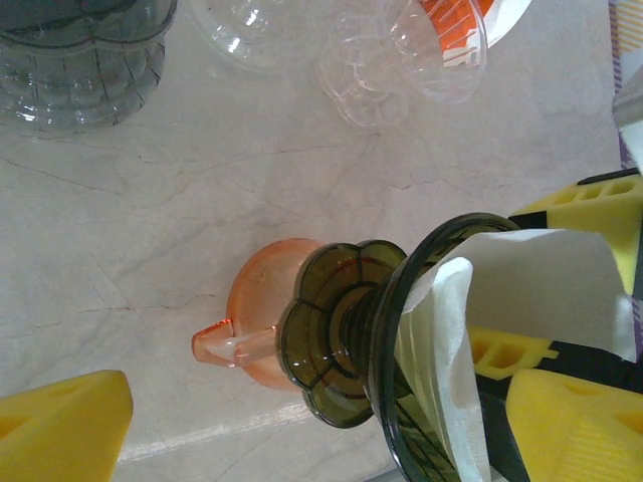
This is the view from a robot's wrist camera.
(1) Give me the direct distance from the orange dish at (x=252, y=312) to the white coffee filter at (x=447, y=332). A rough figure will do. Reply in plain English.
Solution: ~18 cm
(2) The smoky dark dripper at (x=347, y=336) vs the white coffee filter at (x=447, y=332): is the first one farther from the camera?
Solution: Yes
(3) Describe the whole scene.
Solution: Several see-through vessels sit on a pale, marbled surface with thin reddish veins. A smoky olive vessel with a scalloped base lies tipped toward the camera with white paper-like sheets in it, next to an orange-tinted piece with a handle. Yellow and black gripper parts show around the lower and right edges, and clear and dark grey vessels are at the top.
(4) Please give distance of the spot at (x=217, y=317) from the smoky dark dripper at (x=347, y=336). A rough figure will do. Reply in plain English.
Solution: Close to 11 cm.
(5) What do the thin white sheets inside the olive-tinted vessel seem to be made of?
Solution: Paper or something like it
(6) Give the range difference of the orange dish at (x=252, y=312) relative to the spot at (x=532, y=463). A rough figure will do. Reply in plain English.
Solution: 18 cm more distance.
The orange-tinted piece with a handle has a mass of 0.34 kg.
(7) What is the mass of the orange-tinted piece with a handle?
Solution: Its mass is 0.34 kg.
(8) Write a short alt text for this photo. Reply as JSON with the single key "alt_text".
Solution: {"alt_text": "Tinted and clear glassware on a pale marbled surface, with yellow gripper fingers in view"}
